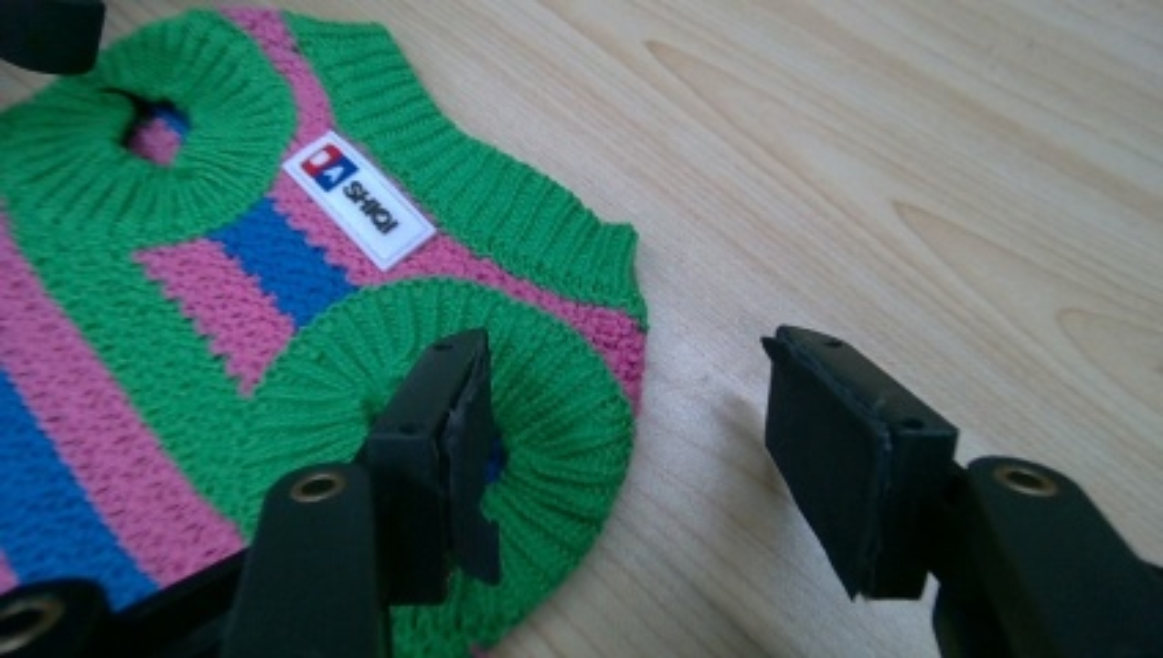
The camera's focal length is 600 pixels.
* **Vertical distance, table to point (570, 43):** 0 millimetres.
